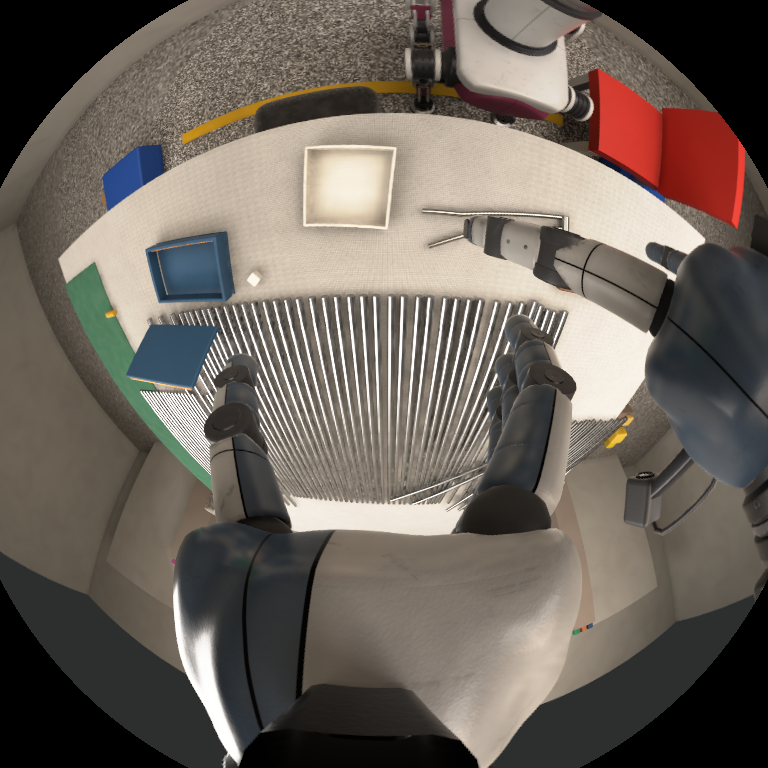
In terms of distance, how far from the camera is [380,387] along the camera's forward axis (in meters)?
0.582

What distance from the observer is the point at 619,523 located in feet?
5.385

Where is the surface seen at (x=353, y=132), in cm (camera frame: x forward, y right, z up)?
(25.1, -4.5, 36.7)

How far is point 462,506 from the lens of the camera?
3.521ft

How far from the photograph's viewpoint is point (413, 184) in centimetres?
30.9

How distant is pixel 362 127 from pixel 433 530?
1.819 m

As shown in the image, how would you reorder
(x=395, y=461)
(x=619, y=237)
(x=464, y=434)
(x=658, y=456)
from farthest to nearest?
(x=658, y=456) > (x=395, y=461) > (x=464, y=434) > (x=619, y=237)

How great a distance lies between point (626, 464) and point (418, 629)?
451.2 cm

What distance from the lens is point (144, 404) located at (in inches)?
27.99

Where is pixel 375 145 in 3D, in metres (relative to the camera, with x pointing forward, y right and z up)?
(0.266, -0.012, 0.349)

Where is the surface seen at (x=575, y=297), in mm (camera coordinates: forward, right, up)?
(408, 389, 176)

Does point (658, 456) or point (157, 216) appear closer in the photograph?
point (157, 216)

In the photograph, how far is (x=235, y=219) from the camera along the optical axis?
1.108 feet

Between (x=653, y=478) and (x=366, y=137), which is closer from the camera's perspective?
(x=653, y=478)

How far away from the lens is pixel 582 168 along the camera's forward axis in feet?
0.768

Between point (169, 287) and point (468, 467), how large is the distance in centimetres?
101.1

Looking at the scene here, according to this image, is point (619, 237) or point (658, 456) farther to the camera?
point (658, 456)

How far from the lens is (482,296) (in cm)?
43.4

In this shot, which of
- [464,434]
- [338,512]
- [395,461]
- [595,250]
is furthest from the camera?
[338,512]

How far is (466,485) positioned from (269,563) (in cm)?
107.3

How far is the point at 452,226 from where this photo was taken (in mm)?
352

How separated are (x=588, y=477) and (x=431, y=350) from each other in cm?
289.6

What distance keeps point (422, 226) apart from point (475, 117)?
87.7 cm
